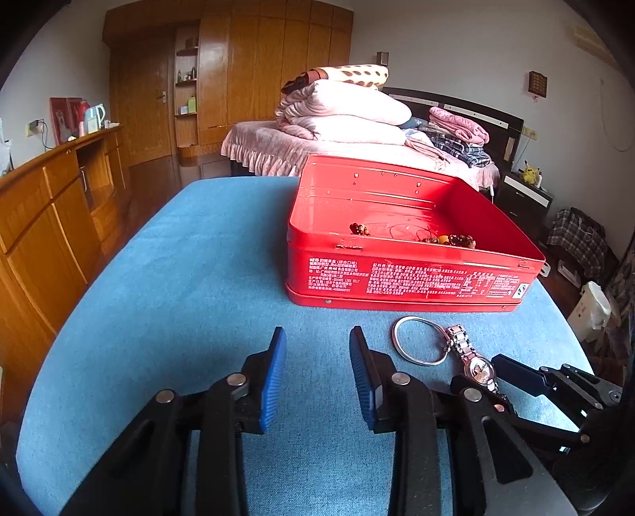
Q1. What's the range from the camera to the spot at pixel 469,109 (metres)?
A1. 1.767 metres

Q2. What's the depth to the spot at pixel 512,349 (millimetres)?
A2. 162 millimetres

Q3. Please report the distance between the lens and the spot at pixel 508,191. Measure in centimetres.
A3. 153.5 centimetres

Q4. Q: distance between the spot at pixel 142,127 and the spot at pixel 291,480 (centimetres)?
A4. 405.9 centimetres

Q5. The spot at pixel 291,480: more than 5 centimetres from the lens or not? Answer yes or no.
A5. Yes

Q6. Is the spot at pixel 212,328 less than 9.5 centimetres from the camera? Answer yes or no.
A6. No

